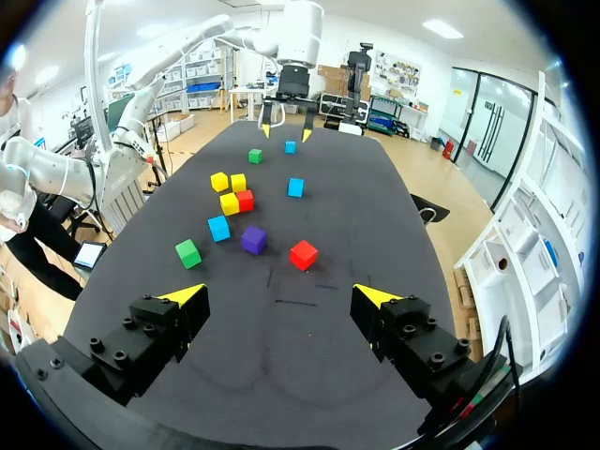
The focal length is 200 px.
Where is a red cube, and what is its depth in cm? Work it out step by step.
Location: (303, 255)
Edges: (294, 264), (312, 245)
Span in pixels = √((312 − 294)² + (264 − 245)²) = 26 px
Real span ≈ 4.0 cm
Distance = focal length × real span ÷ span in pixels = 200 × 4.0 ÷ 26 = 30.8 cm
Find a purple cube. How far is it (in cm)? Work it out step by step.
Location: (253, 238)
Edges: (248, 251), (259, 229)
Span in pixels = √((259 − 248)² + (251 − 229)²) = 25 px
Real span ≈ 4.0 cm
Distance = focal length × real span ÷ span in pixels = 200 × 4.0 ÷ 25 = 32.0 cm
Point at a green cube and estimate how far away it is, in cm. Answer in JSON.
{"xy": [188, 253], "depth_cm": 27.0}
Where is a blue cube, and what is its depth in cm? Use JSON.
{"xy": [217, 224], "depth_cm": 32.1}
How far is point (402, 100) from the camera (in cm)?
331.8
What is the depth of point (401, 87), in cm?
314.6
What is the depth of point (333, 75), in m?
3.061
